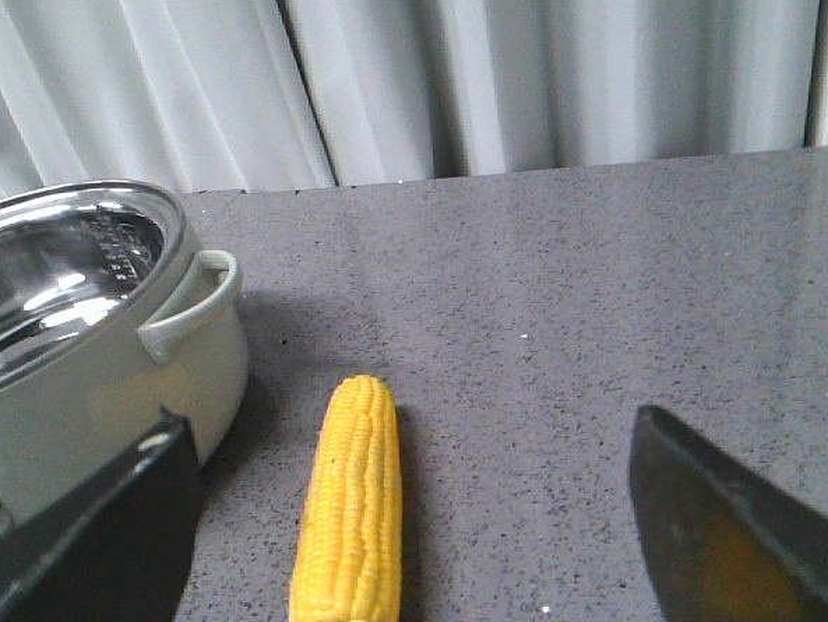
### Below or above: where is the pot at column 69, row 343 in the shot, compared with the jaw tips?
In the shot, the pot at column 69, row 343 is above the jaw tips.

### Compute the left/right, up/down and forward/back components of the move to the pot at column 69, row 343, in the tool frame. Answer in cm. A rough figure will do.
Measured from the fingertips in the gripper's own frame, the pot at column 69, row 343 lies 16cm to the left, 7cm down and 19cm forward.

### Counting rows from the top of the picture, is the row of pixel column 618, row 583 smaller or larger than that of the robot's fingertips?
The row number is larger for pixel column 618, row 583.

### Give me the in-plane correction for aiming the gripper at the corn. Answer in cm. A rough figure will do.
Move 3cm to the left and 14cm down to align with the corn.

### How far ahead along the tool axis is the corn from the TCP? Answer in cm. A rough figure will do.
The corn is 16cm ahead.

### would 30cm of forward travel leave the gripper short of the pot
No

